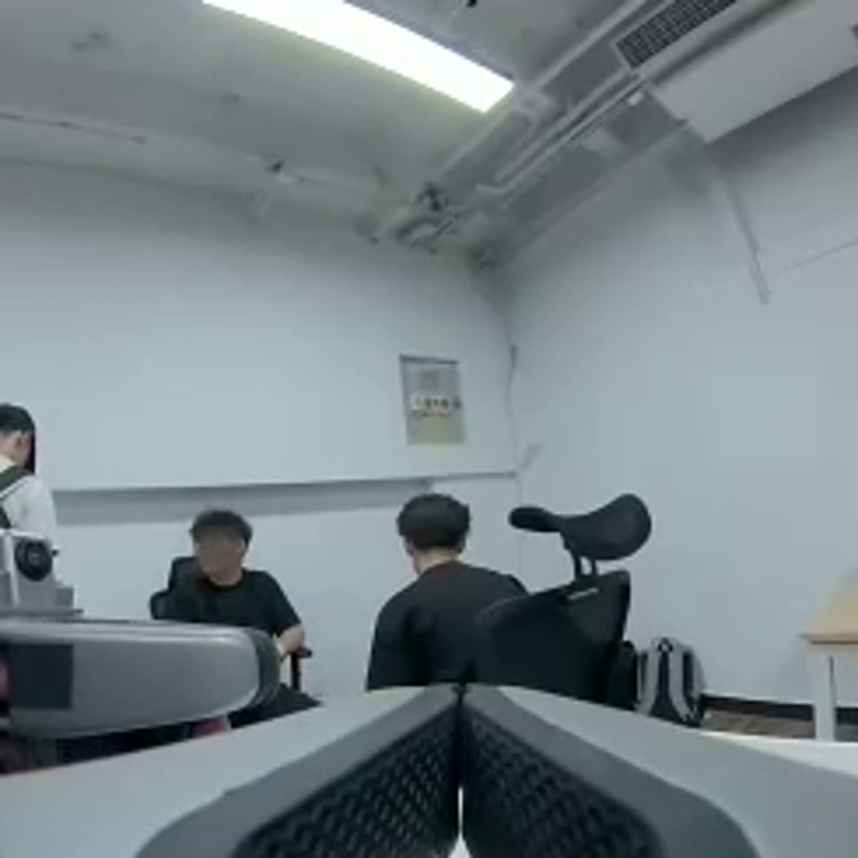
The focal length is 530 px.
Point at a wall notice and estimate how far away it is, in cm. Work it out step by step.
Pixel: (425, 400)
Edges: (432, 358), (432, 446)
Span in pixels = 446 − 358 = 88 px
Real span ≈ 57.9 cm
Distance from the camera = focal length × real span ÷ span in pixels = 530 × 57.9 ÷ 88 = 348.7 cm
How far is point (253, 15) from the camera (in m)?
1.451
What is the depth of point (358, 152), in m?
2.853
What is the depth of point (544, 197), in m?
3.431
